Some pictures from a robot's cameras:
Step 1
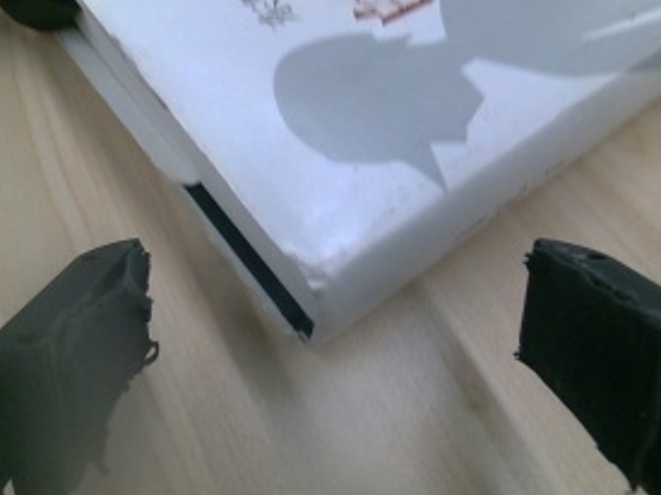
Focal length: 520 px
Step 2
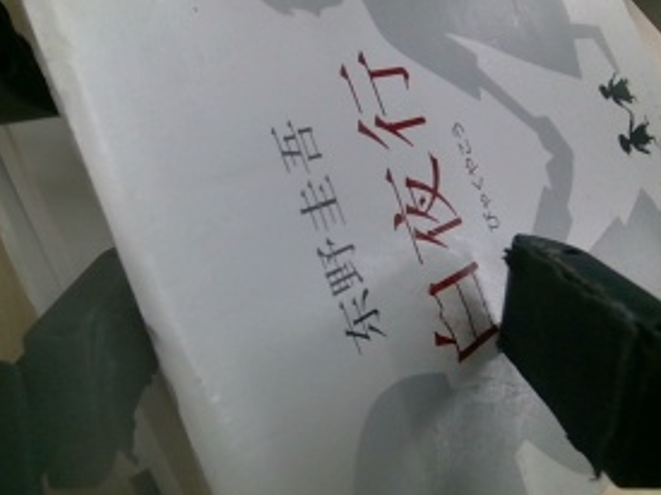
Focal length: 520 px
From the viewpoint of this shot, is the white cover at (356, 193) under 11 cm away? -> yep
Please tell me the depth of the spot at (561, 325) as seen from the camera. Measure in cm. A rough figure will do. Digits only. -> 8
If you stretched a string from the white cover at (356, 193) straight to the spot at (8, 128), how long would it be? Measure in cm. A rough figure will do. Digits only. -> 10
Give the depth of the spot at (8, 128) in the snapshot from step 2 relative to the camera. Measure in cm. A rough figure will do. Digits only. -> 13
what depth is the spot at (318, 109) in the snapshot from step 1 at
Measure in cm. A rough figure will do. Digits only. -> 9
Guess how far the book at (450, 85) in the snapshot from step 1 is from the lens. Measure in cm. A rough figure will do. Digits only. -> 10
